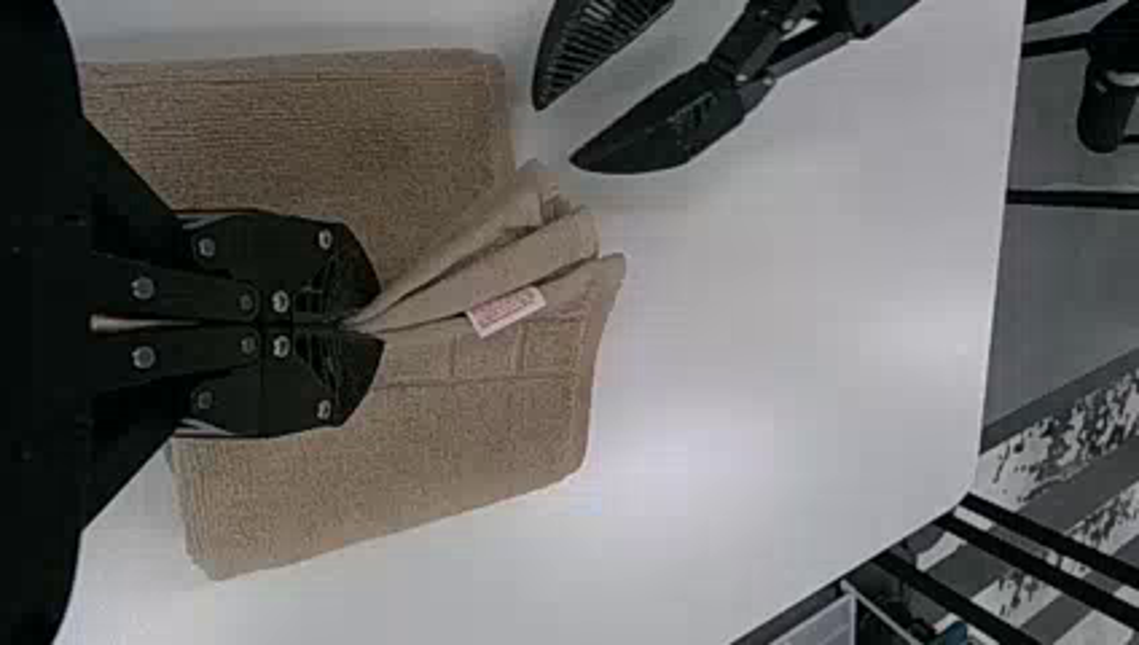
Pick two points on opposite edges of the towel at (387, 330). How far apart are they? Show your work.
Real size ≈ 21.9 cm
Edges: (325, 58), (431, 519)
Apparent size = √((431 − 325)² + (519 − 58)²) = 473 px
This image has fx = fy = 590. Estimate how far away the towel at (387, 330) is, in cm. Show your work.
Distance from the camera = focal length × real size / apparent size = 590 × 21.9 / 473 = 27.3 cm
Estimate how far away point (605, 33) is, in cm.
24.0
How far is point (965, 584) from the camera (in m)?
2.446
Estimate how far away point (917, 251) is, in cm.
47.1
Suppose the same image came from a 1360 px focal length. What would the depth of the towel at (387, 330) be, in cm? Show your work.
Distance from the camera = focal length × real size / apparent size = 1360 × 21.9 / 473 = 63.0 cm
